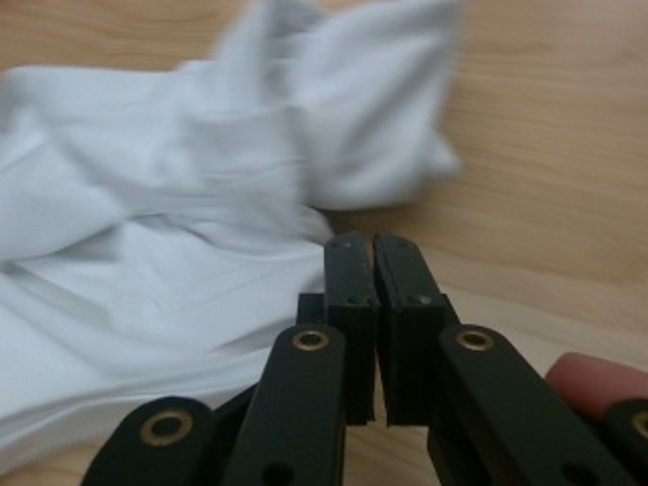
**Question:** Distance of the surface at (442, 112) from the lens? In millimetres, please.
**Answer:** Roughly 179 mm.

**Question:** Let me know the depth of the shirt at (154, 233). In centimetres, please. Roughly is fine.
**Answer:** Roughly 16 cm.

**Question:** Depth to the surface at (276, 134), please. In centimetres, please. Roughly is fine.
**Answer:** Roughly 14 cm.

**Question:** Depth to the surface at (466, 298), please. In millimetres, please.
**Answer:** Roughly 136 mm.

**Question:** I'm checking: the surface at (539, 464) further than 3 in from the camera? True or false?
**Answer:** False.

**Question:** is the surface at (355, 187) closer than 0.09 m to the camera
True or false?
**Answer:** False.

